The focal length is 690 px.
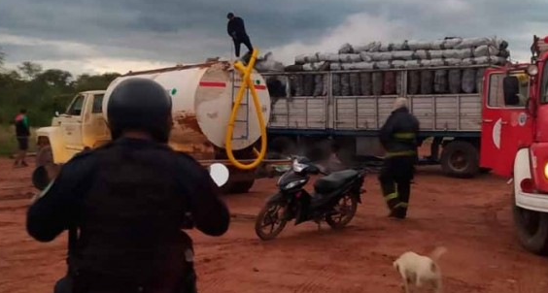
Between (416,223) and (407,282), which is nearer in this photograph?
(407,282)

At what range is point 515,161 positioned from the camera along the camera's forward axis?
773 centimetres

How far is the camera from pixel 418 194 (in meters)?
13.6

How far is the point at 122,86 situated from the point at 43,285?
181 inches

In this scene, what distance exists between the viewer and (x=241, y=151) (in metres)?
13.7

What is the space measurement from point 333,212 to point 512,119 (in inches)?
103

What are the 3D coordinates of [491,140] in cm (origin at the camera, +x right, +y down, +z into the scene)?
(302, -9, 942)

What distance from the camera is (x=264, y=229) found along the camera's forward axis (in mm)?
8645

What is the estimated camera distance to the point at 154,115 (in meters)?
2.68

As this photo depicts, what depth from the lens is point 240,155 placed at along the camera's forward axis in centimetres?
1367

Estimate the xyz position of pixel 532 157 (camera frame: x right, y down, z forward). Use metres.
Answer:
(2.72, 0.12, 7.10)

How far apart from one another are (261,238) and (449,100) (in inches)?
366

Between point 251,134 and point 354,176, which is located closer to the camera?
point 354,176

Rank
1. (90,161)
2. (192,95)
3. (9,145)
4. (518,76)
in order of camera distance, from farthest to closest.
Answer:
(9,145)
(192,95)
(518,76)
(90,161)

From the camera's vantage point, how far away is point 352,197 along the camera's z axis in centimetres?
943

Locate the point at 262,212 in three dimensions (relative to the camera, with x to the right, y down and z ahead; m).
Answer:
(-0.13, 0.81, 8.49)

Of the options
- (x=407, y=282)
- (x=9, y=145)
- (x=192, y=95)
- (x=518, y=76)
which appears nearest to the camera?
(x=407, y=282)

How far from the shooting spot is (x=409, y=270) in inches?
221

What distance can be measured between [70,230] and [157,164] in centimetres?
46

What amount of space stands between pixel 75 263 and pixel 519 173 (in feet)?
19.1

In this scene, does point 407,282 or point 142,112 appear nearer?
point 142,112

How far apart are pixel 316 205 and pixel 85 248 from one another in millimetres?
6419

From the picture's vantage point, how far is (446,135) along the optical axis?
16625mm
